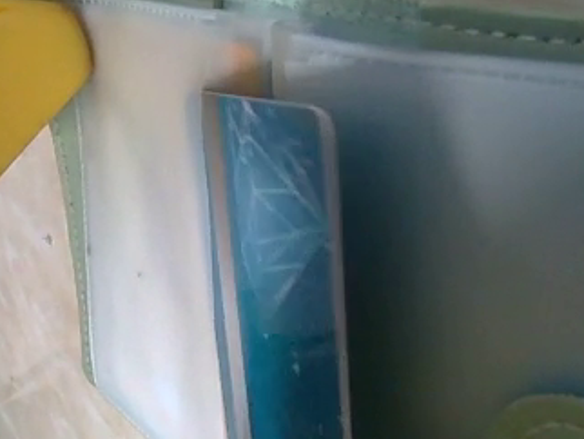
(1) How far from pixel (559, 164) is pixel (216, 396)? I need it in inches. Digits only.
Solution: 3.6
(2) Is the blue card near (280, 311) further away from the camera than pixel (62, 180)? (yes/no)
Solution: no
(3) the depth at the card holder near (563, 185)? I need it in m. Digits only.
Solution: 0.074
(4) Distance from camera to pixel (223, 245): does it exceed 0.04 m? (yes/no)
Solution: yes
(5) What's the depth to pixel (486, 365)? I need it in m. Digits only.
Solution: 0.086
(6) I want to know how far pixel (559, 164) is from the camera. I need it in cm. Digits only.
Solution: 7.4
